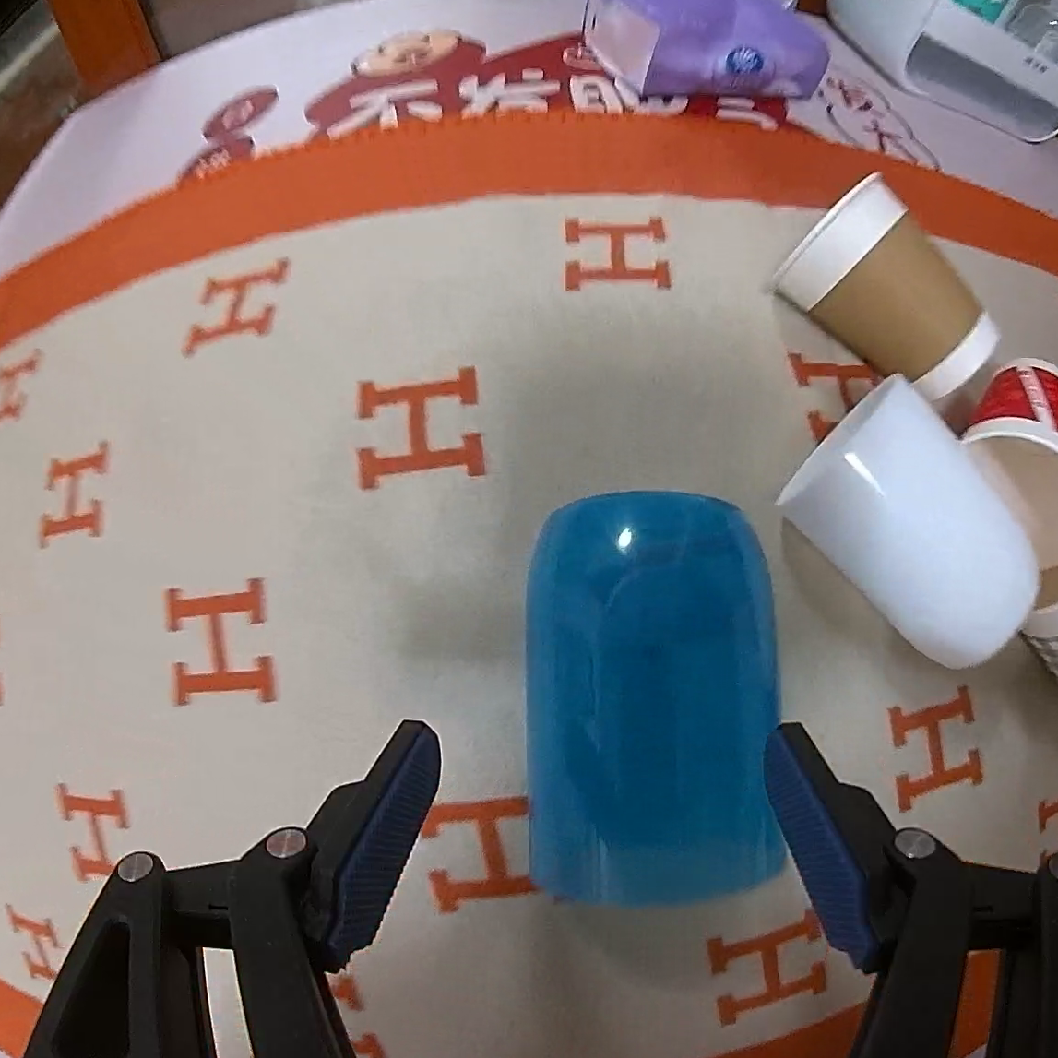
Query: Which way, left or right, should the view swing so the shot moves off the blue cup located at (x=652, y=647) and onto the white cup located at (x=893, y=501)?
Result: right
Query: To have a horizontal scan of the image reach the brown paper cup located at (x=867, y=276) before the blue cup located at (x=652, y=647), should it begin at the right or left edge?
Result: right
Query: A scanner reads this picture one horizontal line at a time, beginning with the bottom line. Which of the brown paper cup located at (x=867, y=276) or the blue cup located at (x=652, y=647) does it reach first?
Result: the blue cup
